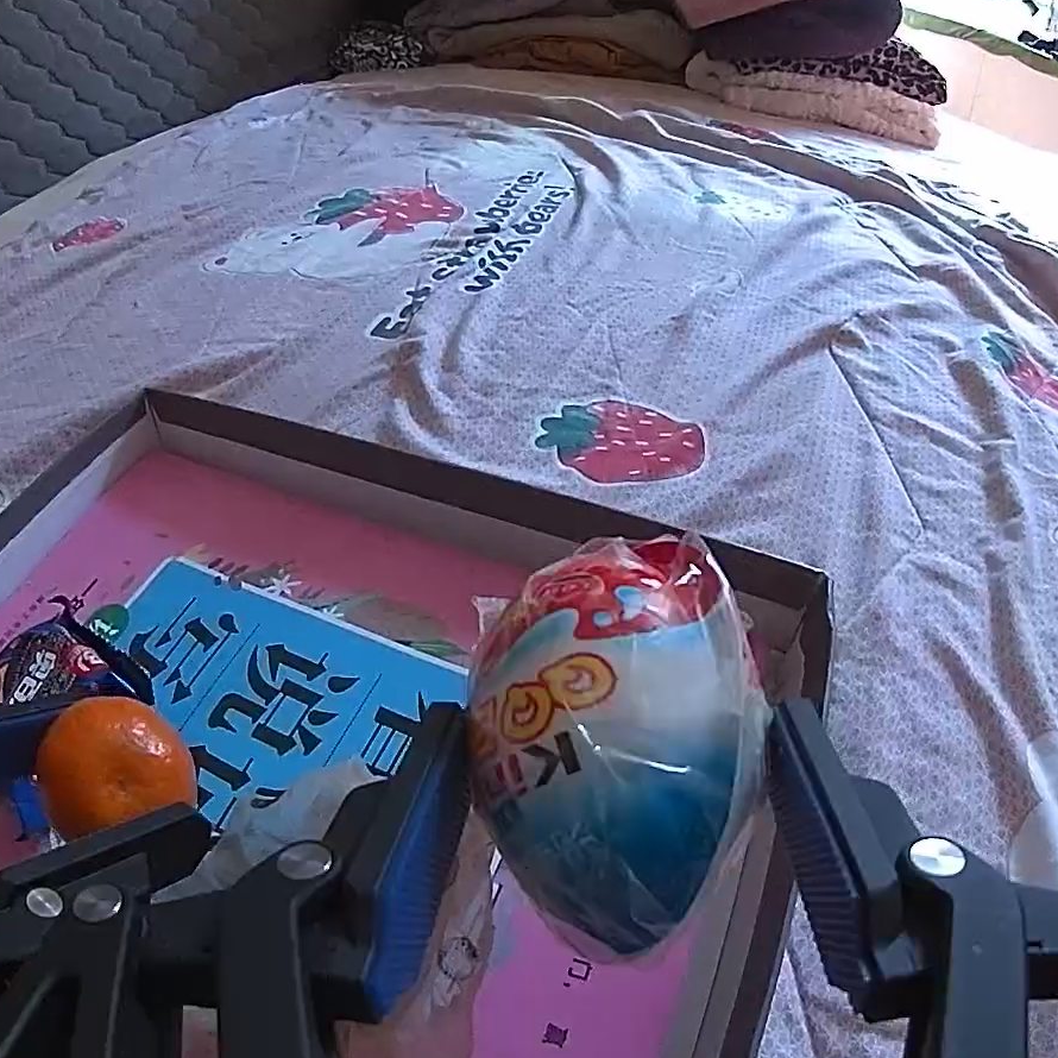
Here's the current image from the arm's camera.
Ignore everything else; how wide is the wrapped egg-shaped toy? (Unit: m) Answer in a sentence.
My estimate is 0.042 m.
